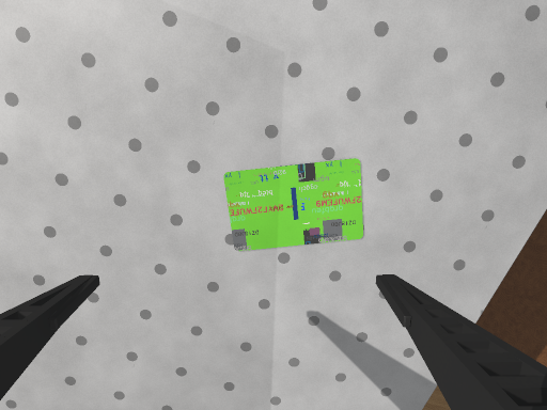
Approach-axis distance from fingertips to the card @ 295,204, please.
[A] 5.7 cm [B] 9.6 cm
[B]
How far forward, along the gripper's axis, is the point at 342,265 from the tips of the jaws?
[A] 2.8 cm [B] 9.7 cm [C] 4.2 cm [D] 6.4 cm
[B]
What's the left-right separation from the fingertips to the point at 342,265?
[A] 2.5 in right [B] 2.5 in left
[A]
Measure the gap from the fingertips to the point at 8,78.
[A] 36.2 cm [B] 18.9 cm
[B]
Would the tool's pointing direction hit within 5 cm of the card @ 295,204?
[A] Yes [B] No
[A]
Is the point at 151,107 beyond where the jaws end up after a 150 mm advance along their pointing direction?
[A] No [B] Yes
[A]
